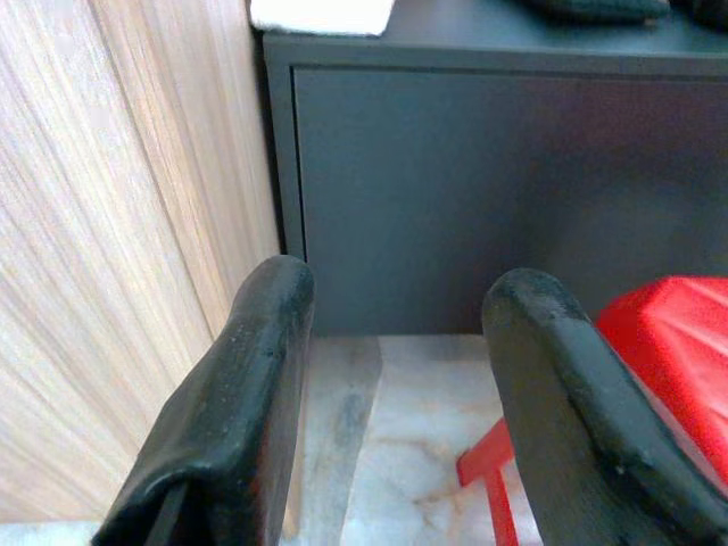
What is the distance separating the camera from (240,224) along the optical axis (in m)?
0.287

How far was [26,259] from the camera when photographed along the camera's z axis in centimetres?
22.5

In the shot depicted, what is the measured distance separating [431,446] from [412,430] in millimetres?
38

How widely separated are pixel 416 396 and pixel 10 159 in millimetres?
682

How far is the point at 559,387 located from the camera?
0.222 feet

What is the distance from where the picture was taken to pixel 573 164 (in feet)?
1.282

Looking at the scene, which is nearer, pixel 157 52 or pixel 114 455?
pixel 157 52

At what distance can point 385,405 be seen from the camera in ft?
2.485

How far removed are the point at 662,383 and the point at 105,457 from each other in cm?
45.9

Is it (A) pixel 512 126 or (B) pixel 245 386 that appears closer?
(B) pixel 245 386

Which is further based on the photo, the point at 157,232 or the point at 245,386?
the point at 157,232

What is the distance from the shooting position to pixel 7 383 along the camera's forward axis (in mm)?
314

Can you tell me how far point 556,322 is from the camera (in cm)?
7.6

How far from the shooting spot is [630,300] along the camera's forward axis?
37.0cm

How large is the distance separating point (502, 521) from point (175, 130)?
58.1 centimetres

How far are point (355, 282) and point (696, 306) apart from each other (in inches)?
12.00

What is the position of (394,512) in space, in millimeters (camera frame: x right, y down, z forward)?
(40, 341, 645)

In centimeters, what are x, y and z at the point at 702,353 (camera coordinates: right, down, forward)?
(22.0, 5.3, 29.7)

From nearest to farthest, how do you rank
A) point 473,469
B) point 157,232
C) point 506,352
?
1. point 506,352
2. point 157,232
3. point 473,469

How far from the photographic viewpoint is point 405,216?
0.434 meters

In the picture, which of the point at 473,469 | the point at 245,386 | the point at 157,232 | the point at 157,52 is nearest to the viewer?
the point at 245,386

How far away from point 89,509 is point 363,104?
549 millimetres

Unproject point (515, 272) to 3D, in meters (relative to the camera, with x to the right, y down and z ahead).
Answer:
(0.032, 0.000, 0.098)
